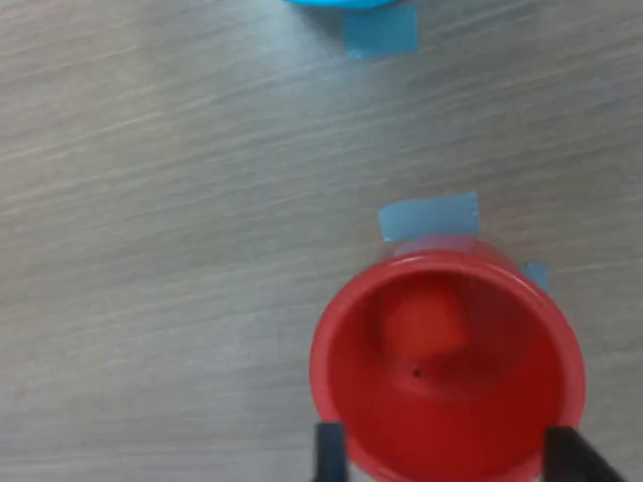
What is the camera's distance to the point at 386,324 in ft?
0.955

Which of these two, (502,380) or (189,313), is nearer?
(502,380)

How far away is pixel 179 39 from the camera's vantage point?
0.286 metres

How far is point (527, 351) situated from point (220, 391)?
15.6cm

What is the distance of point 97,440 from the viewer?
0.349 meters

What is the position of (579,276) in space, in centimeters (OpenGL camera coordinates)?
(11.3, -1.5, -27.1)

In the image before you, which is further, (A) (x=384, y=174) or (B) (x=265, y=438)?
(B) (x=265, y=438)

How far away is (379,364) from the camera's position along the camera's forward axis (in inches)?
11.40

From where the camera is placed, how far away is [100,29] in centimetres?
29.3

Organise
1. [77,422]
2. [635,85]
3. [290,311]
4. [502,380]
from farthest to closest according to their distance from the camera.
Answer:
[77,422] > [290,311] > [502,380] > [635,85]

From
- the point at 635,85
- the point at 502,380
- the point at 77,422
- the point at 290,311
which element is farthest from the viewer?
the point at 77,422

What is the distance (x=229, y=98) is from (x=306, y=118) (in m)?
0.038

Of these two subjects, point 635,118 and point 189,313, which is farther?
point 189,313

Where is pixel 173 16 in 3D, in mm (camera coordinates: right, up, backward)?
(-67, 104, -284)

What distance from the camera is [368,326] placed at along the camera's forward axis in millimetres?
288

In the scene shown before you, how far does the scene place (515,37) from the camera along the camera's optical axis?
254 millimetres

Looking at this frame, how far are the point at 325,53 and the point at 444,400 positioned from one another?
16.7 centimetres

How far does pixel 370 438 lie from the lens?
244 mm

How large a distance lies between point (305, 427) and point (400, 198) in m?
0.129

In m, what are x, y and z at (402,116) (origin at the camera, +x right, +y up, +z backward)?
(0.036, 0.056, -0.272)

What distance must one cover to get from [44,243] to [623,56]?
288 millimetres

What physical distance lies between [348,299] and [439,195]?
8.3cm

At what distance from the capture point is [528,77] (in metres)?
0.257
